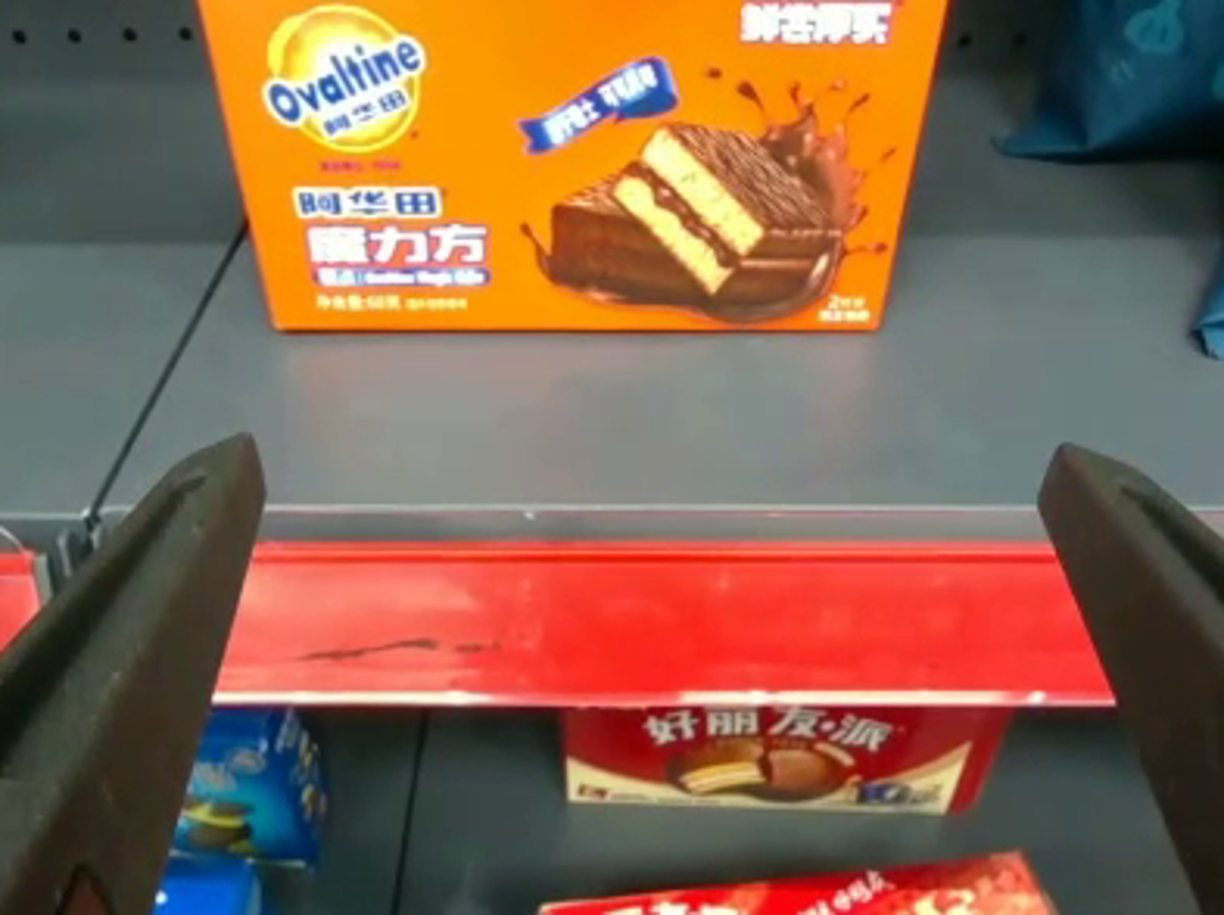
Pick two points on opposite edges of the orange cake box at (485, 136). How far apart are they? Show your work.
Actual span ~ 18.5 cm
Edge pixels: (228, 136), (920, 136)
Span in pixels = 920 - 228 = 692 px
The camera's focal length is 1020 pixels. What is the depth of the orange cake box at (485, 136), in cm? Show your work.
Depth = focal length * actual span / span in pixels = 1020 * 18.5 / 692 = 27.3 cm
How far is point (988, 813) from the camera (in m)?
0.642
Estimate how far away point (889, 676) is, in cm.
25.4
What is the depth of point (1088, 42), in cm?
38.4
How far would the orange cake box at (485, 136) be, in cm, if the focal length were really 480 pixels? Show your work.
Depth = focal length * actual span / span in pixels = 480 * 18.5 / 692 = 12.8 cm
